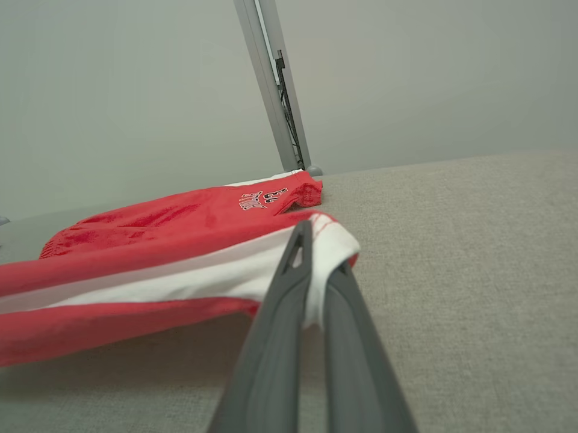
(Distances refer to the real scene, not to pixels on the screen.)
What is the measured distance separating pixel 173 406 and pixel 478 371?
0.573 feet

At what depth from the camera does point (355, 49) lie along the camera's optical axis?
55.3cm

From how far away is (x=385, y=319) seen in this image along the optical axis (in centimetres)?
18.7

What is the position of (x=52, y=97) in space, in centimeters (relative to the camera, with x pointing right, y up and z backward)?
(-56.2, 28.4, -73.2)

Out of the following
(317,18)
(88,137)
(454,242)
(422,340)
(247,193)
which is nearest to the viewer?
(422,340)

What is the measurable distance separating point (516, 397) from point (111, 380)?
0.799 ft

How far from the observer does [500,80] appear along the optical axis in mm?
513

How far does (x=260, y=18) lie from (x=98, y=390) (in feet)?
2.031

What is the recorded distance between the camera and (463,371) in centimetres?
15.0

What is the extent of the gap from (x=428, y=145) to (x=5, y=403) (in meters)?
0.703

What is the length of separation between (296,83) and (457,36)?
1.028 ft

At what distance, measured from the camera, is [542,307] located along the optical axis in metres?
0.164

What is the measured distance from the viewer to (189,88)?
0.654m

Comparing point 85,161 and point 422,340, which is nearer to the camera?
point 422,340

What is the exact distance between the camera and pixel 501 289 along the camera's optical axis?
182mm

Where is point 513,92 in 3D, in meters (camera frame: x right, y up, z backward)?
(0.429, 0.239, -0.517)

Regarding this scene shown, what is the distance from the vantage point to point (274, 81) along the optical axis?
2.046 feet

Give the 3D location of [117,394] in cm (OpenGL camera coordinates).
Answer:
(-10.9, -11.4, -19.5)

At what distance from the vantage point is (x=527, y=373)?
0.459 feet

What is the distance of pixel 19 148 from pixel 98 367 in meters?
0.913

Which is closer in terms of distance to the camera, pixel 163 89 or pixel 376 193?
pixel 376 193

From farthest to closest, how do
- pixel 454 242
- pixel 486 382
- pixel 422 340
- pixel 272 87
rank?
1. pixel 272 87
2. pixel 454 242
3. pixel 422 340
4. pixel 486 382

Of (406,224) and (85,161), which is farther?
(85,161)
